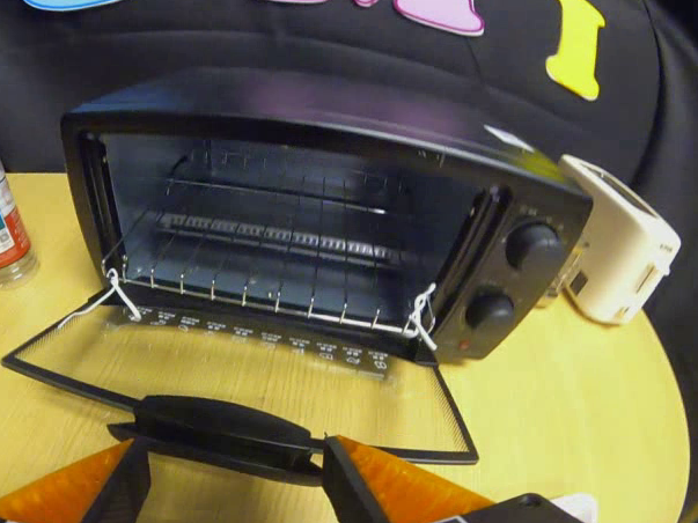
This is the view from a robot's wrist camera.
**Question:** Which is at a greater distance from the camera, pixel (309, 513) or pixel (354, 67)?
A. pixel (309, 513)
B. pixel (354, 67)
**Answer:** B. pixel (354, 67)

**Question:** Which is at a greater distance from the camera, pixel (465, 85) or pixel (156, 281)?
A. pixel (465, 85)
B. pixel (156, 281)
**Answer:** A. pixel (465, 85)

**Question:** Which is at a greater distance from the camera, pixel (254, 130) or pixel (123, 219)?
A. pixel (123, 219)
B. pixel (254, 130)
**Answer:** A. pixel (123, 219)

